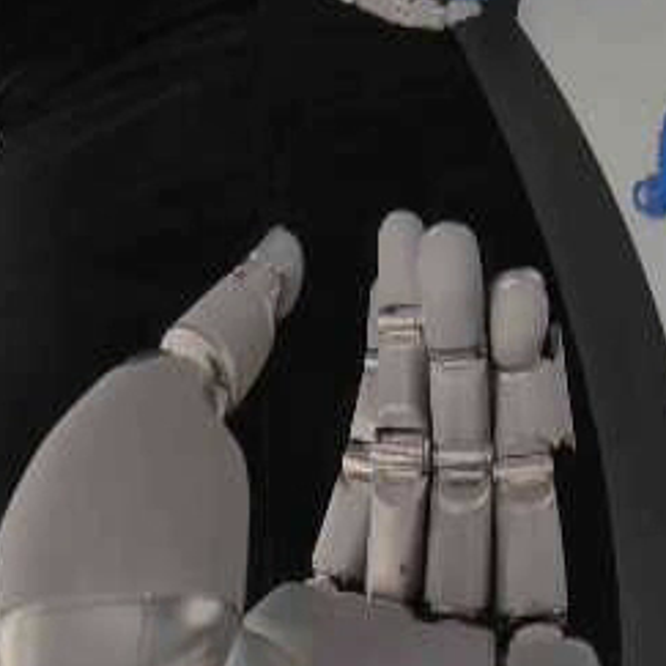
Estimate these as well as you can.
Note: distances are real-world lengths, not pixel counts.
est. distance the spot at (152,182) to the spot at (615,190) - 90 cm
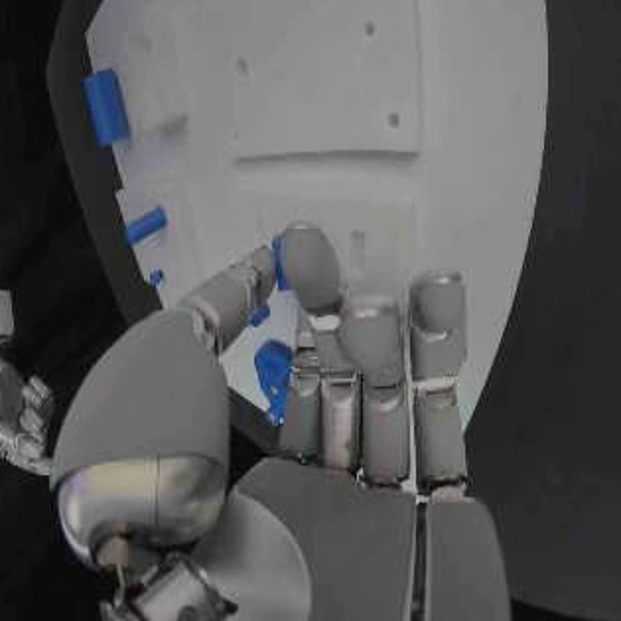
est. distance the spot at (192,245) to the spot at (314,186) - 13 cm
